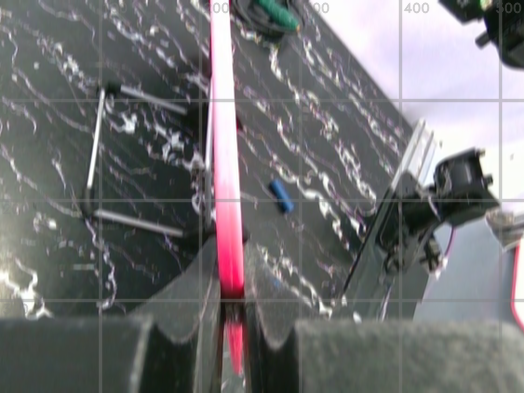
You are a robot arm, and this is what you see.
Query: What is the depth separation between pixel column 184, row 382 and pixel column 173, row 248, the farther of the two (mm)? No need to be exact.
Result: Around 341 mm.
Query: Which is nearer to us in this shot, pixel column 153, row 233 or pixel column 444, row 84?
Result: Pixel column 153, row 233.
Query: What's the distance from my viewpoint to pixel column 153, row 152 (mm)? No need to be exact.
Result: Around 421 mm.
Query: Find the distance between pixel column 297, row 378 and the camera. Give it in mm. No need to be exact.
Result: Around 35 mm.
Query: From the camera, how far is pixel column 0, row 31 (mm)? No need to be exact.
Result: Around 366 mm.
